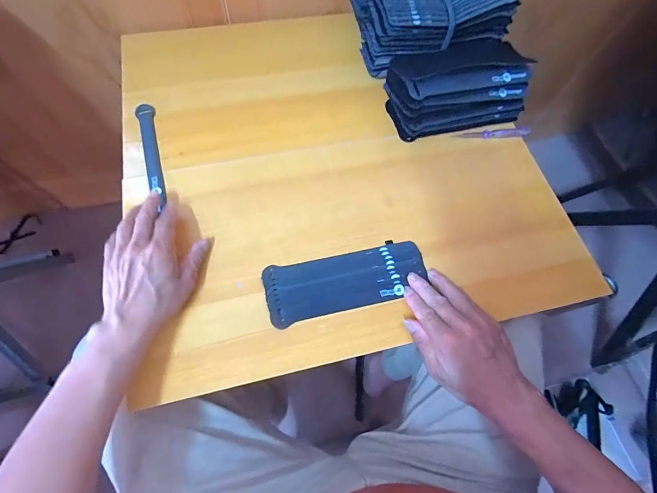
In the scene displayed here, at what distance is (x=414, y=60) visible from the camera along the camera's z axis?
0.491 m

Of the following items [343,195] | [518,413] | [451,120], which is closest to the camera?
[518,413]

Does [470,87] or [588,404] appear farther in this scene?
[588,404]

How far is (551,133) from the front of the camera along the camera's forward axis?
1124mm

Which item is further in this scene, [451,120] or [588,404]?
[588,404]

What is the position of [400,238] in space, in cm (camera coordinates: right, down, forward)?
(9.6, -1.1, 44.9)

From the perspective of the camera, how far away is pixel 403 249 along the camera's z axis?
44.1 cm

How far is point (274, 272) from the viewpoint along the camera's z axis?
0.417m

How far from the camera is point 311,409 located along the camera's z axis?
2.697 feet

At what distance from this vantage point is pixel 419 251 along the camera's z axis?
44.6 centimetres

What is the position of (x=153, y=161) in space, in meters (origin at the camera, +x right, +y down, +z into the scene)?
(-0.249, -0.120, 0.470)

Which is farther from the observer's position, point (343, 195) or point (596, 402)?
point (596, 402)

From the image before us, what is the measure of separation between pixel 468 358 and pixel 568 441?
115mm

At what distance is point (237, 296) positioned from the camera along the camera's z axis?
39.8 centimetres

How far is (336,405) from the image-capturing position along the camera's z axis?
83.8 cm

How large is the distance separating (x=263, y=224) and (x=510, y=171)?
36.7 centimetres

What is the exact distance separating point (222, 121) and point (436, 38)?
1.129ft

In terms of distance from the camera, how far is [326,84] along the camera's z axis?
56.1cm

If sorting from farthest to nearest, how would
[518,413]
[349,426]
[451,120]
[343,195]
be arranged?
1. [349,426]
2. [451,120]
3. [343,195]
4. [518,413]

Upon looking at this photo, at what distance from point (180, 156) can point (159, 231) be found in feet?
0.502

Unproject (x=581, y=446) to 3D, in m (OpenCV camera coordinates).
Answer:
(0.244, 0.193, 0.329)

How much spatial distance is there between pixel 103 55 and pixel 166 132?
0.242m

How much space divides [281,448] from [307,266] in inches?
9.68
